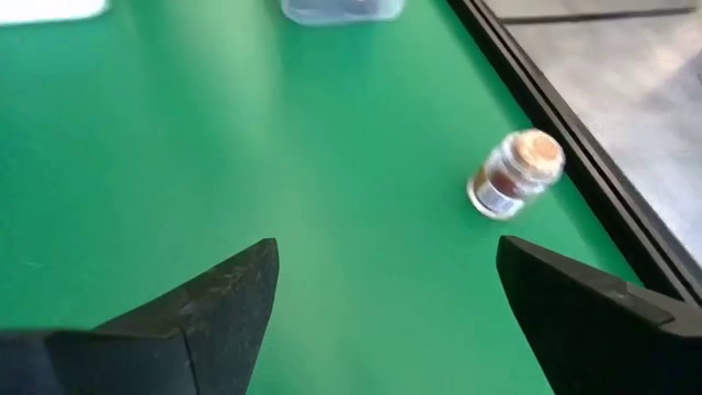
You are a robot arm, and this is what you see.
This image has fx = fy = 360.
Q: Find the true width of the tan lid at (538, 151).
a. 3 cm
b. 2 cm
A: a. 3 cm
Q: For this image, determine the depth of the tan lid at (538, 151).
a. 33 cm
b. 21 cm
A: b. 21 cm
